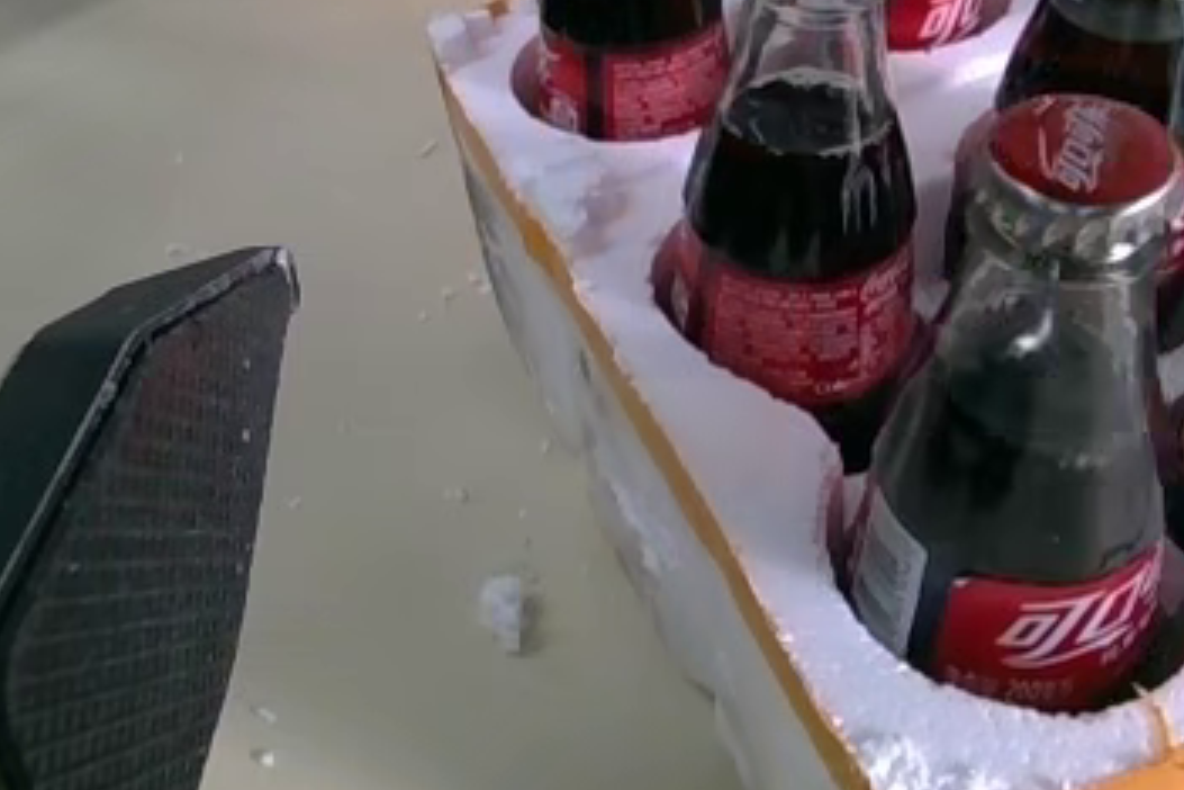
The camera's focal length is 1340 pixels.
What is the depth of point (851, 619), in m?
0.23
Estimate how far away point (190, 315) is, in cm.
8.3
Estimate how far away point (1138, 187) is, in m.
0.18
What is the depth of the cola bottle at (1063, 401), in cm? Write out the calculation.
True size ≈ 3.8 cm
Opposite edges: (917, 372), (1161, 421)
Size in pixels = √((1161 − 917)² + (421 − 372)²) = 249 px
Depth = focal length × true size ÷ size in pixels = 1340 × 3.8 ÷ 249 = 20.4 cm
